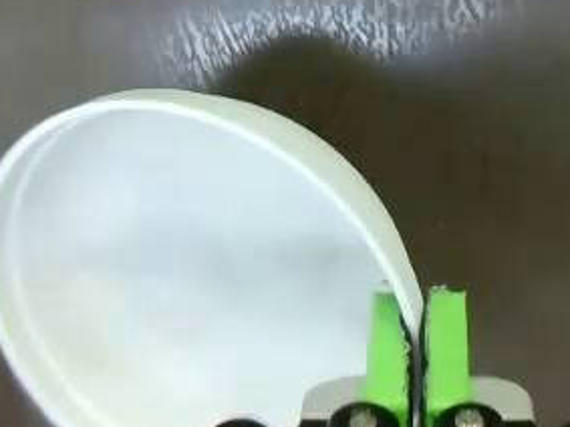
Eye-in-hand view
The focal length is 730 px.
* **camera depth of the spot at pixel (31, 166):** 17.1 cm.
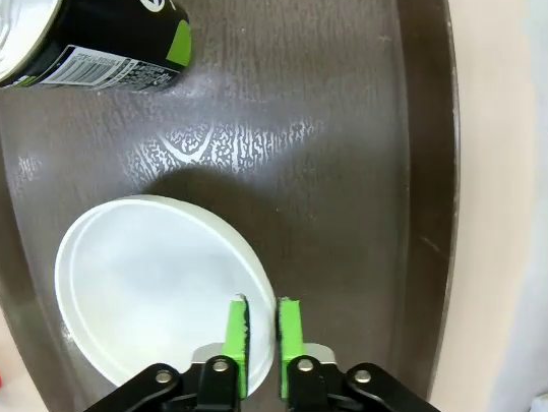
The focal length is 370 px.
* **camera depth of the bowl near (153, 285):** 17.1 cm.
